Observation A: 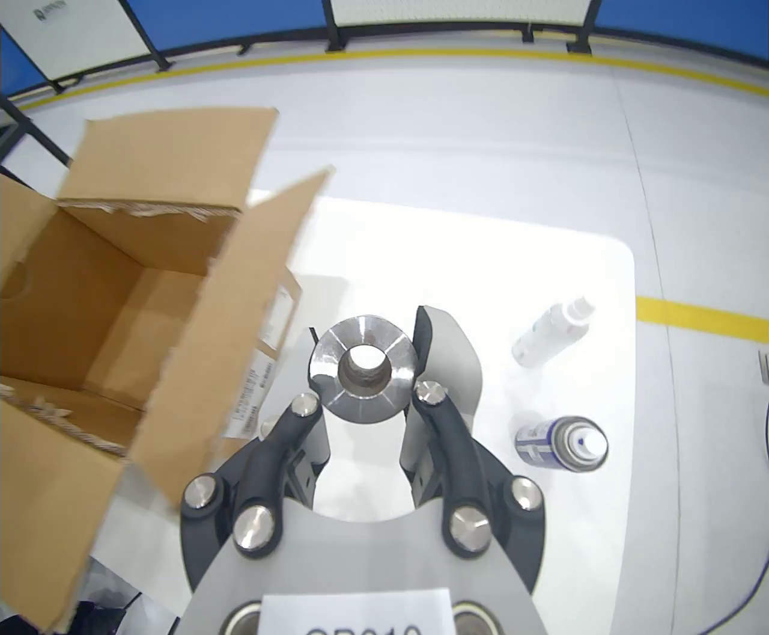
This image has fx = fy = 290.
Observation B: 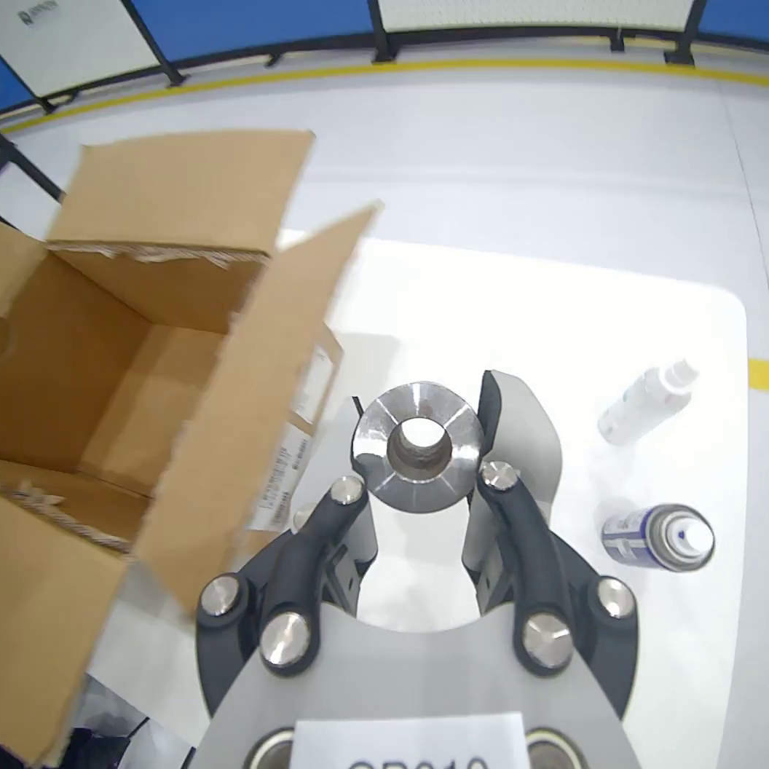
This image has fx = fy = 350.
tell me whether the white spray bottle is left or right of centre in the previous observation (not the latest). Right.
